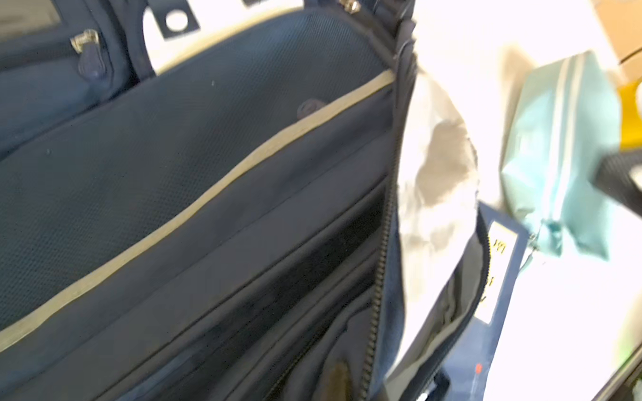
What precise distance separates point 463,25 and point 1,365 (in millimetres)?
479

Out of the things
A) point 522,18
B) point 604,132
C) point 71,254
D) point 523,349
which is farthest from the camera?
point 522,18

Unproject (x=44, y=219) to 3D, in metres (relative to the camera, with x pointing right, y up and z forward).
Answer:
(-0.144, -0.009, 0.186)

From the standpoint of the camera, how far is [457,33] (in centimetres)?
37.8

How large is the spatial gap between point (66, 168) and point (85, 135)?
0.020m

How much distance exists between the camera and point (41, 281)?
6.93 inches

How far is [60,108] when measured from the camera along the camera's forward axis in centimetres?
21.6

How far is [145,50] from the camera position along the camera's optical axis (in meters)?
0.231

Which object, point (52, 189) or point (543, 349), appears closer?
point (52, 189)

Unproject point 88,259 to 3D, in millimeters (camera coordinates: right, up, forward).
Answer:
(-119, -29, 181)

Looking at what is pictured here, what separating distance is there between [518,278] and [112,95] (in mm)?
409

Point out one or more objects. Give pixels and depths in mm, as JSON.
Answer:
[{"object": "pencil case", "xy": [558, 161], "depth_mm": 326}]

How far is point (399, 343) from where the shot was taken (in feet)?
0.294

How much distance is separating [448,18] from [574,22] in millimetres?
224

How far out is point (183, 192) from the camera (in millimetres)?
192

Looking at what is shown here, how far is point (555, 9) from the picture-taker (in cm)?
42.3

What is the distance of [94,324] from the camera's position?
0.560ft

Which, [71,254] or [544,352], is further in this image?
[544,352]
